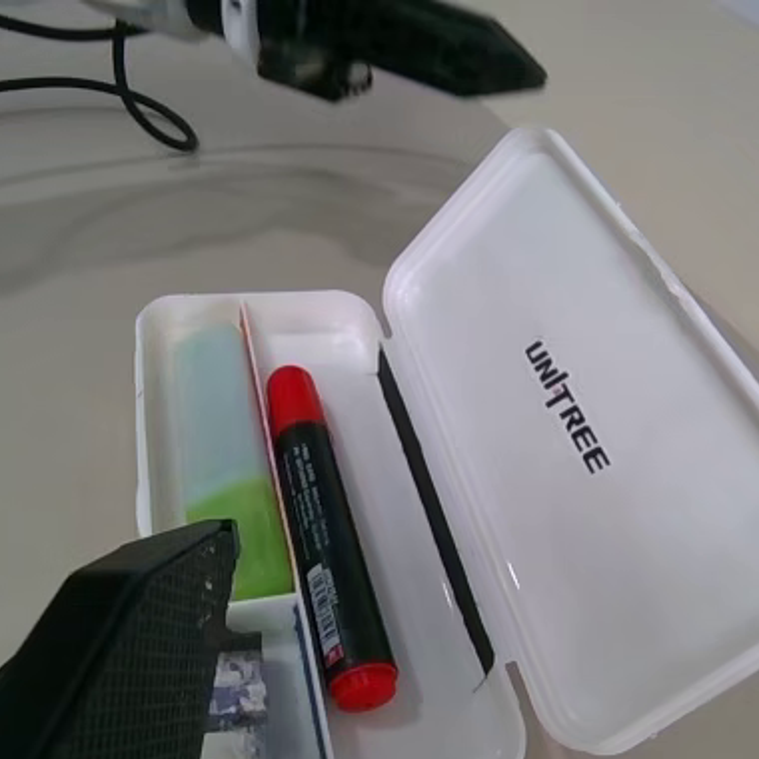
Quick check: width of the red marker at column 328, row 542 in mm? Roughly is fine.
19 mm.
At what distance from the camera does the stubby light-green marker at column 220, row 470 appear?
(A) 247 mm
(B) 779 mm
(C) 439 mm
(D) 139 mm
A
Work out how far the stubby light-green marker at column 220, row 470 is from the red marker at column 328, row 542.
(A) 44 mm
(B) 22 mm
A
